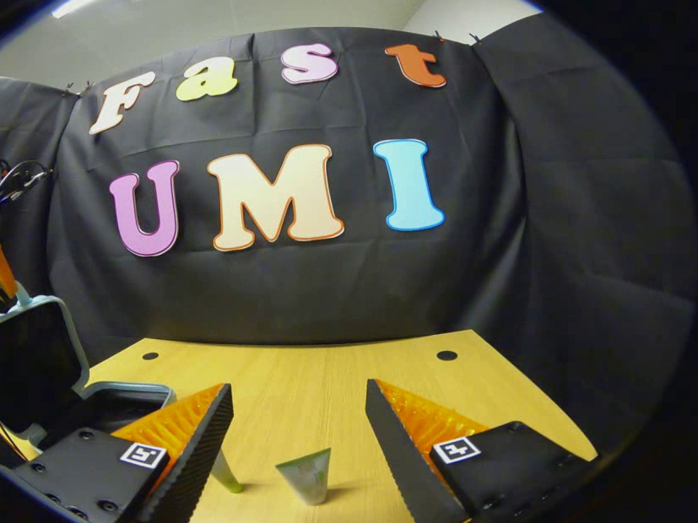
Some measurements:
What's the z-distance of the spot at (70, 205) from the camera? In cm, please. Format: JSON Answer: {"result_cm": 64.2}
Camera-wise, the spot at (242, 409) or the spot at (153, 330), which is closer? Format: JSON Answer: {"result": "spot at (242, 409)"}
What's the depth of the spot at (83, 279) in this frame? In cm, please. Format: JSON Answer: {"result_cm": 66.7}
The spot at (248, 78) is how far from the spot at (186, 174)? In cm, please. Format: JSON Answer: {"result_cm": 47.7}
